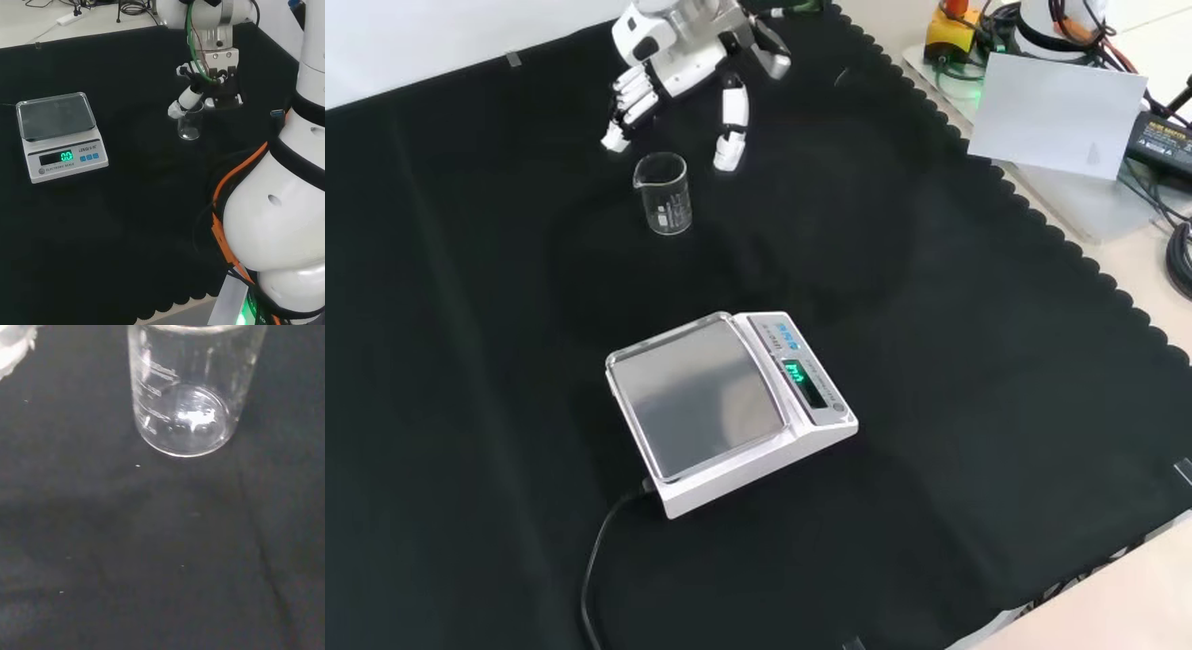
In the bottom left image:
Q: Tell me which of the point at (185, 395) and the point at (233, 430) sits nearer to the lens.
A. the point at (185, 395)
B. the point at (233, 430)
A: A. the point at (185, 395)
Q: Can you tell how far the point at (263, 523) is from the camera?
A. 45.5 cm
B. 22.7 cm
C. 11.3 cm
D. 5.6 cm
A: B. 22.7 cm
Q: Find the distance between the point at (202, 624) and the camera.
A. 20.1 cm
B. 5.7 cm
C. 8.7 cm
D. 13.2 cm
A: A. 20.1 cm
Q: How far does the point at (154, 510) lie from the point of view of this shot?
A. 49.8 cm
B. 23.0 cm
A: B. 23.0 cm
